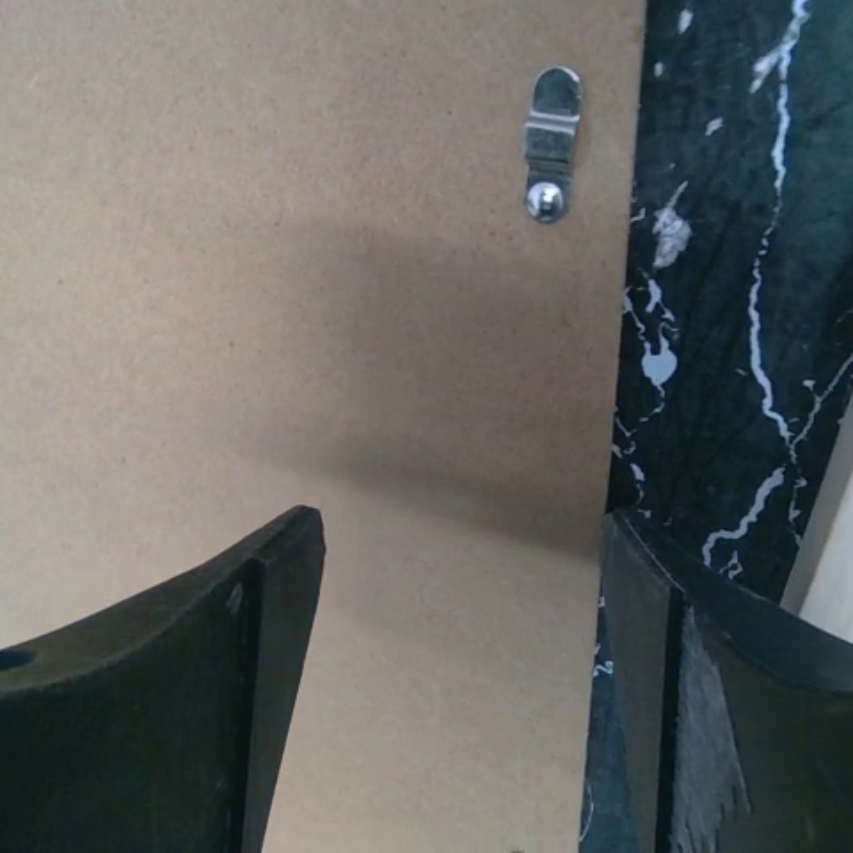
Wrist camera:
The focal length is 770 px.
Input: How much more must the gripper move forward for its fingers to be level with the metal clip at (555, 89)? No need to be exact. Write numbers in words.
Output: three centimetres
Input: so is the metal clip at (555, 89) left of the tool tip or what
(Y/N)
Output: N
